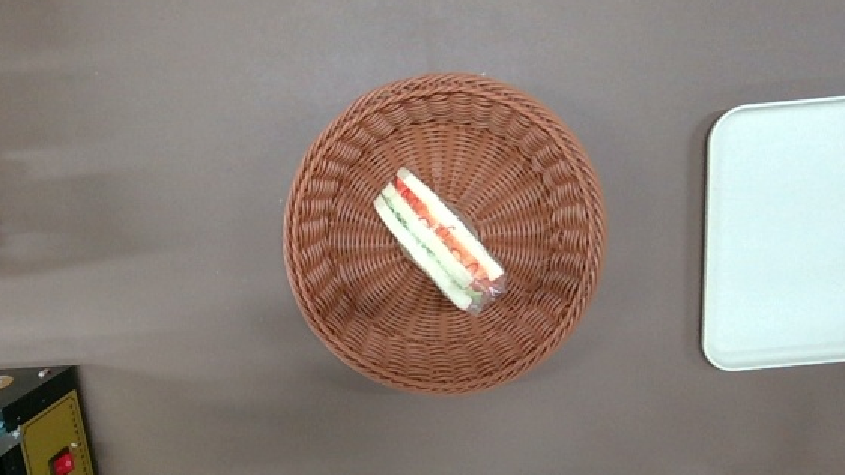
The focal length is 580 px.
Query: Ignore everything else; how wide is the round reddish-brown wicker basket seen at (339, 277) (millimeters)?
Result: 291 mm
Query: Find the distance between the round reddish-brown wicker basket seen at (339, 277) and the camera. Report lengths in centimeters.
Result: 58.2 cm
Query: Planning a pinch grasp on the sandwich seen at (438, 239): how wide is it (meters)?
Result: 0.052 m
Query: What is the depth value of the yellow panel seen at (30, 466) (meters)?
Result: 0.531 m
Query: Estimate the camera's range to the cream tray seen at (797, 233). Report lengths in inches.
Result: 22.8 in
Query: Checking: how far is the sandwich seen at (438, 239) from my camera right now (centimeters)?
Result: 49.4 cm
